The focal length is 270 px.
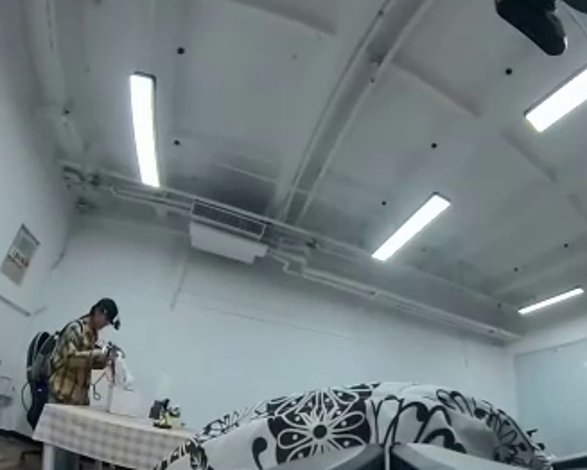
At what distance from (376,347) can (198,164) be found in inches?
141.04

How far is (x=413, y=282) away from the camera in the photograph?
4.52m

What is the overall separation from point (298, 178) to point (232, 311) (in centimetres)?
193.5

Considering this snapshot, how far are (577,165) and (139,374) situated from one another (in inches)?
233.25

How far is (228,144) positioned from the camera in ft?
10.63

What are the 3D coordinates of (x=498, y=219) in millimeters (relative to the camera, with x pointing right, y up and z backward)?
(2876, 393, -3269)

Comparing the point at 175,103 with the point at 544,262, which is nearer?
the point at 175,103

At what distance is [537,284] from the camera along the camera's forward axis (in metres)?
4.03

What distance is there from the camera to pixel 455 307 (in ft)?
14.59

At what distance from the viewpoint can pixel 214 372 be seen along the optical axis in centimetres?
323.6

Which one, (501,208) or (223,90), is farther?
(501,208)

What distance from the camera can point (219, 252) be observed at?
12.744 ft

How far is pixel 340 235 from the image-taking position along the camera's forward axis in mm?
4400

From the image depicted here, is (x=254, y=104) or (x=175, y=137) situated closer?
(x=254, y=104)

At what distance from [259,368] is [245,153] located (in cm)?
263.7

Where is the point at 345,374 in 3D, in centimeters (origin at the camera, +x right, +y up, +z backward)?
(67.3, -199.5, -353.9)

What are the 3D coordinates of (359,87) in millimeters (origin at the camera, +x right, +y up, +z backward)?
(533, 1408, -2491)

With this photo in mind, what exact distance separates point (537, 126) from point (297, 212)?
3.14 metres

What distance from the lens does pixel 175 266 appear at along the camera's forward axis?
3873 mm

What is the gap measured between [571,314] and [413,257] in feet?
11.45

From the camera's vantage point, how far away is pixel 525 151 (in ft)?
7.97
